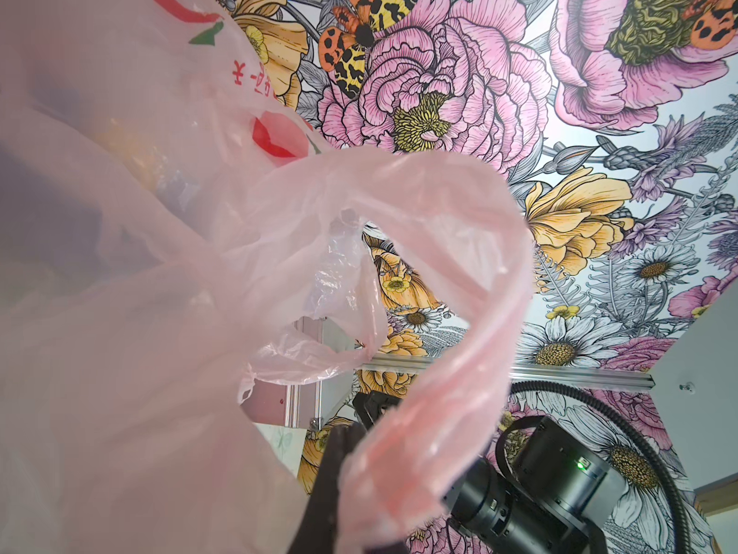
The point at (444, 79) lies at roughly 0.46 m from the camera.
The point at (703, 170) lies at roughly 0.54 m from the camera.
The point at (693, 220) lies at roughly 0.61 m from the camera.
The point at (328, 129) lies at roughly 0.52 m from the camera.
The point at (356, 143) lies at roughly 0.53 m from the camera.
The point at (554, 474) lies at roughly 0.30 m from the camera.
